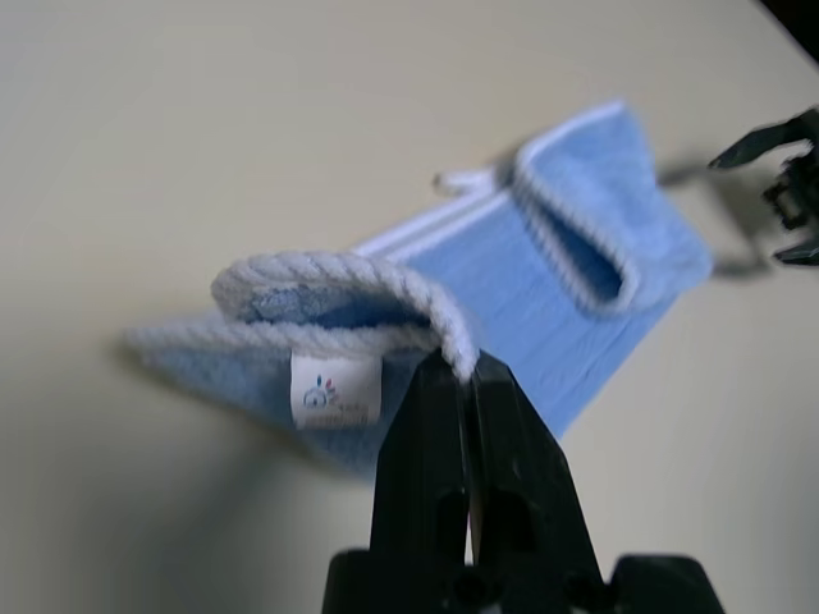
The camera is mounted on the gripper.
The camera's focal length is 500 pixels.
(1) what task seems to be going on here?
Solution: folding or unfolding a towel
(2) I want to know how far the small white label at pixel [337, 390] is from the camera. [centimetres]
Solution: 12.6 centimeters
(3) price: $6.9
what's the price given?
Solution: the price given is $6.9.
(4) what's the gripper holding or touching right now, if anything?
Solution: it's pinching the edge of a blue cloth with white trim.
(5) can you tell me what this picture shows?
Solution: a black gripper has hold of a blue towel-like cloth with white edging on a pale surface, with part of another dark gripper off to the right.
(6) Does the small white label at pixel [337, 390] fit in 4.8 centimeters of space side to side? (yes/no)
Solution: yes
